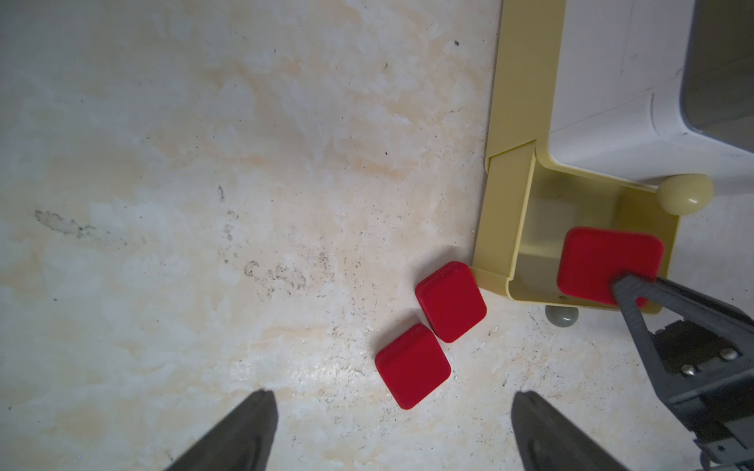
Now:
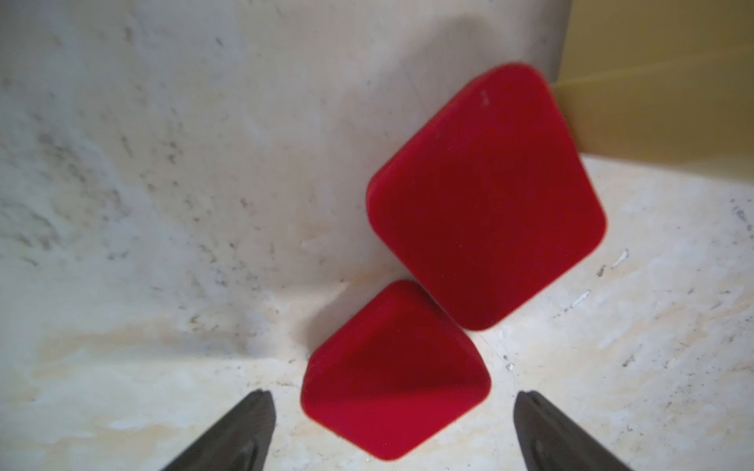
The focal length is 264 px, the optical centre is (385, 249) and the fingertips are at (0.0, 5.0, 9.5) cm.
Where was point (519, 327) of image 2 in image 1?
[459, 355]
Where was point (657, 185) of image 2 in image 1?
[504, 302]
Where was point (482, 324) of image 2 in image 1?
[450, 340]
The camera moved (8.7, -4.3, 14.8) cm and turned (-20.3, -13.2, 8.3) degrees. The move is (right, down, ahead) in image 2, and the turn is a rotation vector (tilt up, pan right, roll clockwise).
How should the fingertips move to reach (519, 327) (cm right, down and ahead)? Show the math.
Match in image 1: (459, 355)
Lens distortion: small, but non-square pixels can throw off triangulation
Depth ≈ 11.8 cm
Right of the camera ≈ 6.0 cm
Down from the camera ≈ 3.2 cm
Offset = (right, down, depth) - fingertips = (6.0, 3.2, 11.8) - (0.0, 5.0, 9.5) = (6.0, -1.8, 2.3) cm
If I closed now, would that point be between the fingertips? no
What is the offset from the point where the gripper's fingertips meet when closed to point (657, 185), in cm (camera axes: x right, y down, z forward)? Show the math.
Match in image 1: (504, 302)
Lens distortion: small
With the camera's turn undone = (504, 302) rotated by (20.3, 13.2, -8.3) degrees = (589, 183)
Parallax in x = 589 - 657 = -68 px
Pixels from centre = 589 - 385 = 204 px
Depth = (focal length × move right - pixels from centre × move ahead) / parallax = (264 × 8.7 - 204 × 14.8) / (-68) = (2296.8 - 3019.2) / (-68) = -722.4 / (-68) = 10.6 cm
Right of the camera = (x - centre x) × depth / focal length = (657 - 385) × 10.6 / 264 = 10.9 cm
Down from the camera = (y - centre y) × depth / focal length = (185 - 249) × 10.6 / 264 = -2.6 cm
Offset = (right, down, depth) - fingertips = (10.9, -2.6, 10.6) - (0.0, 5.0, 9.5) = (10.9, -7.6, 1.1) cm
If I closed now, would that point be between the fingertips? no
